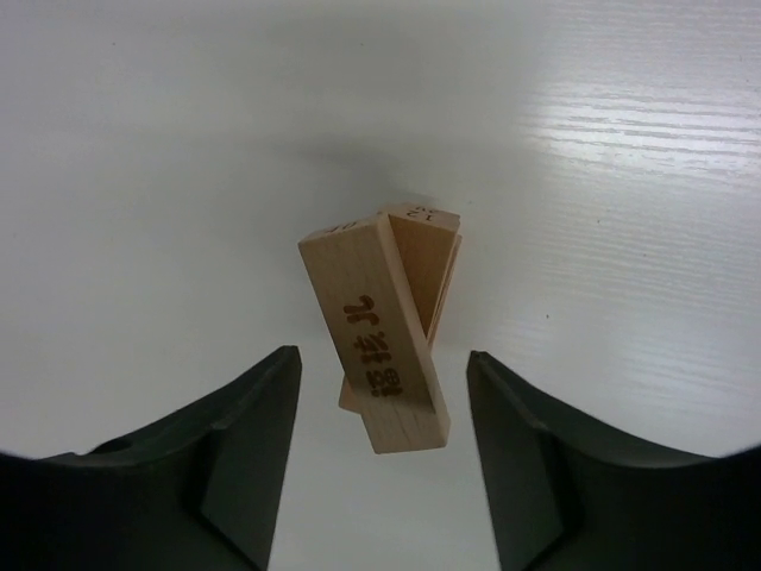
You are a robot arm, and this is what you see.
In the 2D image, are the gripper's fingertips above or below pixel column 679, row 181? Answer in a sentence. The gripper's fingertips appear below pixel column 679, row 181 in the 2D image.
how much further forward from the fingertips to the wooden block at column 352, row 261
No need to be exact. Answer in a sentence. In the pointing direction, the distance still to close between the jaws and the wooden block at column 352, row 261 is 8 millimetres.
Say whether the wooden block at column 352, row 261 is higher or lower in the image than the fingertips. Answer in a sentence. The wooden block at column 352, row 261 is higher in the image.
